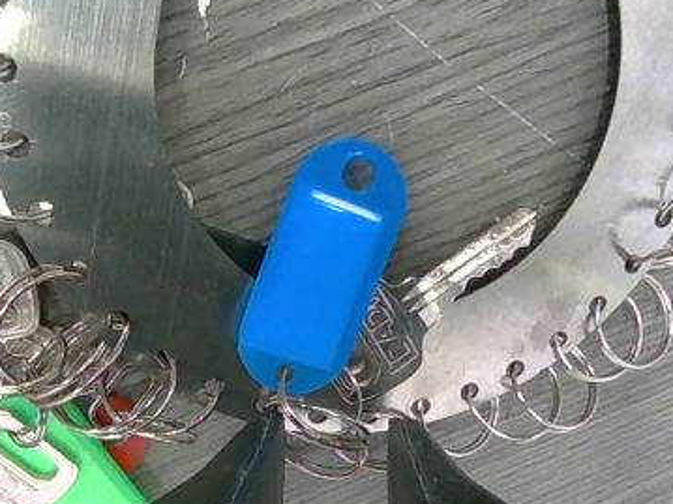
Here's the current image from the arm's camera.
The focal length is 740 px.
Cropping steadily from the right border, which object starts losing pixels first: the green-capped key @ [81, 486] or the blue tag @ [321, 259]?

The blue tag.

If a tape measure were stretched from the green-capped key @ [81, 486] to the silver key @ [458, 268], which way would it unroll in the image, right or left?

Right.

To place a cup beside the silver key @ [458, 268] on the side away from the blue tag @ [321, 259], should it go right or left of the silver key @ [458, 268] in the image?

Right.

